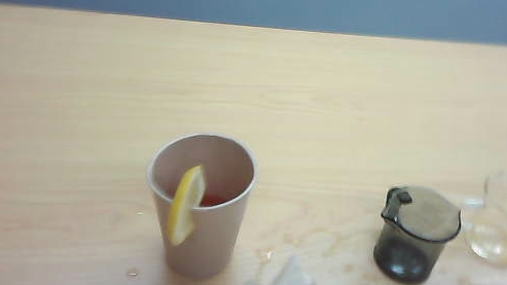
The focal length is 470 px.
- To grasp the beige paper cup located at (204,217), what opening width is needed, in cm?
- Looks like 7 centimeters.
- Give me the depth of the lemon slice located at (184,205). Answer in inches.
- Roughly 11 inches from the viewpoint.
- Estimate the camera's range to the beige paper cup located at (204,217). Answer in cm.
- It's about 31 centimeters away.
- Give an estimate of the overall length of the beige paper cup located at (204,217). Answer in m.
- around 0.11 meters
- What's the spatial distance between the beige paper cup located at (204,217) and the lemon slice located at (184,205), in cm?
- Around 3 centimeters, point to point.
